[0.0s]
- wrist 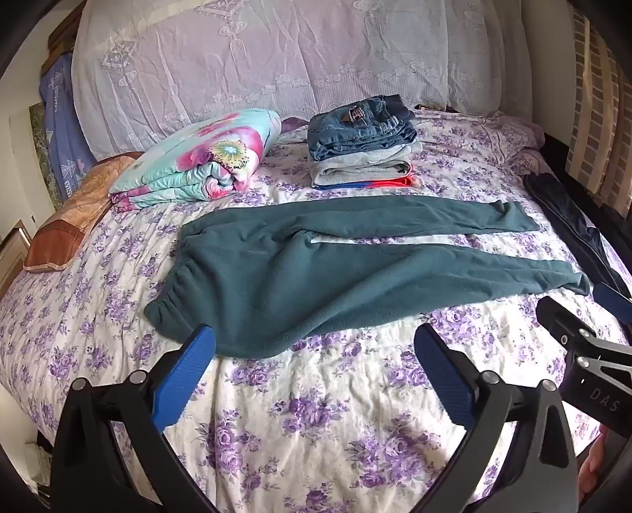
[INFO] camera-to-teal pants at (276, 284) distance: 12 in
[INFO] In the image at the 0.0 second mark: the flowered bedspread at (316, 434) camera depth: 7 in
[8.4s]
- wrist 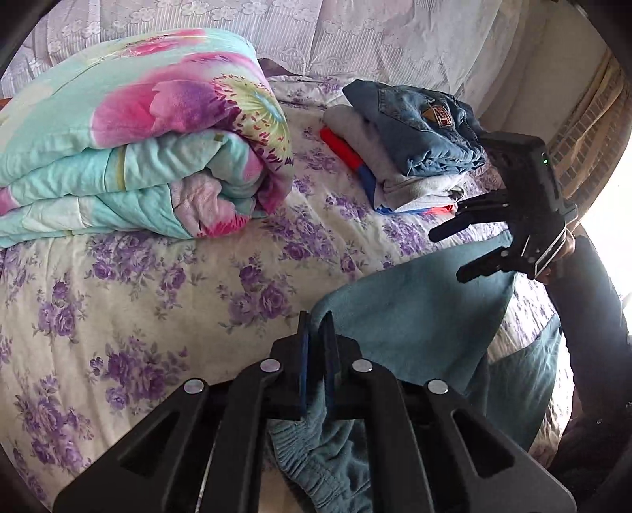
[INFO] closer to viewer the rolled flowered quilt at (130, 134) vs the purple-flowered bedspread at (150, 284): The rolled flowered quilt
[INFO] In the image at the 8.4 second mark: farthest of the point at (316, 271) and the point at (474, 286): The point at (474, 286)
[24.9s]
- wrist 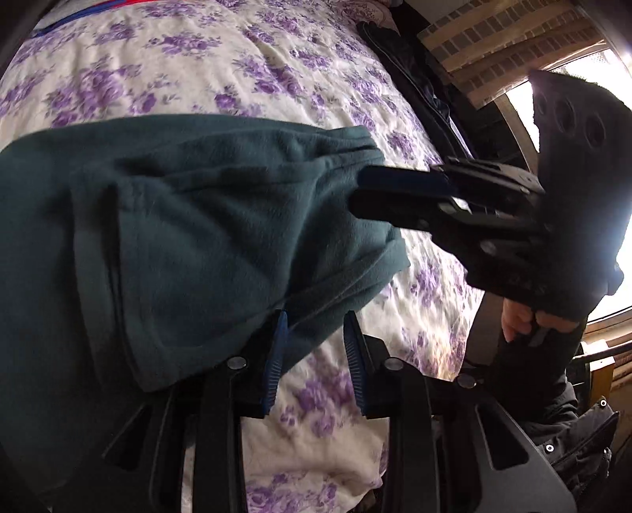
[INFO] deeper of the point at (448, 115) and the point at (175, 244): The point at (448, 115)
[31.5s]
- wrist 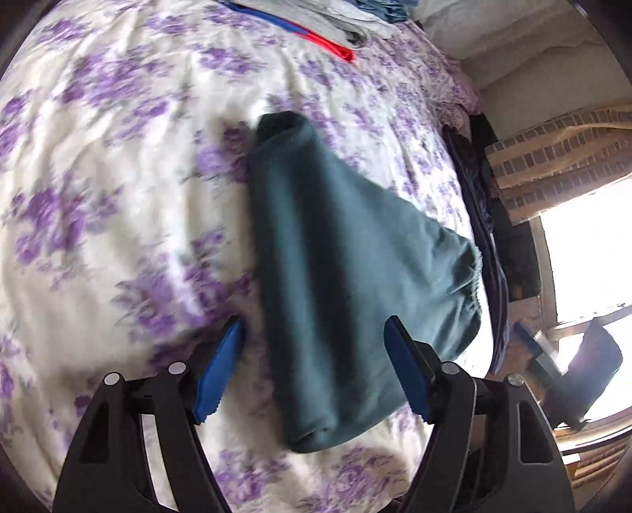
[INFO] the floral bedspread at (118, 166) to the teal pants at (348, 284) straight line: 5 in
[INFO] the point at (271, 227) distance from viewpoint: 5 in
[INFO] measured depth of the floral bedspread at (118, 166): 3 in
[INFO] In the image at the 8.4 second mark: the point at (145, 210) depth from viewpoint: 6 in
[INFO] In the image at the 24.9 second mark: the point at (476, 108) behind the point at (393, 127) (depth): 9 in
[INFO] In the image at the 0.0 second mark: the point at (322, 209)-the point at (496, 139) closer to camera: The point at (322, 209)
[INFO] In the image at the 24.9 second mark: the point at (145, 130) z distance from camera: 4 in
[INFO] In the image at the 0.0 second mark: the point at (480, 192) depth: 18 in
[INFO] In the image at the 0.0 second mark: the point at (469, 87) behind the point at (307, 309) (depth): 11 in
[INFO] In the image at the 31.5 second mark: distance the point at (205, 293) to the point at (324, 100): 8 in
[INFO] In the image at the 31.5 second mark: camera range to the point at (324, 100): 8 in
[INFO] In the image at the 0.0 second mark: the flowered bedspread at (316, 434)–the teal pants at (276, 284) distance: 7 in
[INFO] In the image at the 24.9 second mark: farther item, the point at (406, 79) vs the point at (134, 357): The point at (406, 79)
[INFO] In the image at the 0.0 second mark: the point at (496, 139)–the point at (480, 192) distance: 13 in
